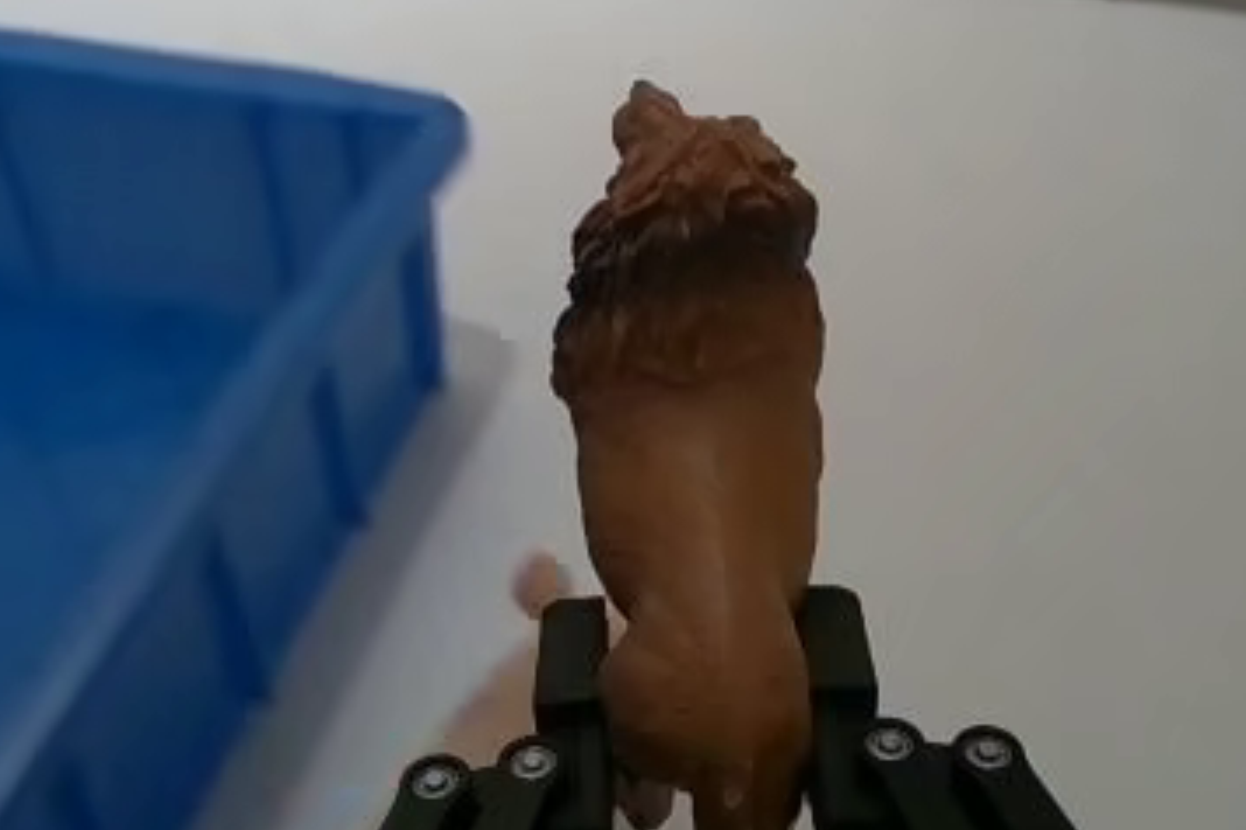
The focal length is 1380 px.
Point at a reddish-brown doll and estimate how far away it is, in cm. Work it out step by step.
Position in the image: (687, 460)
Edge pixels: (578, 498), (816, 504)
Apparent size = sqrt((816 - 578)^2 + (504 - 498)^2) = 238 px
Physical size: about 2.8 cm
Depth = focal length * physical size / apparent size = 1380 * 2.8 / 238 = 16.2 cm
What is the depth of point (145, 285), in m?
0.363
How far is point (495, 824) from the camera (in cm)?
13.5
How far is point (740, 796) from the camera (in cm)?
14.9
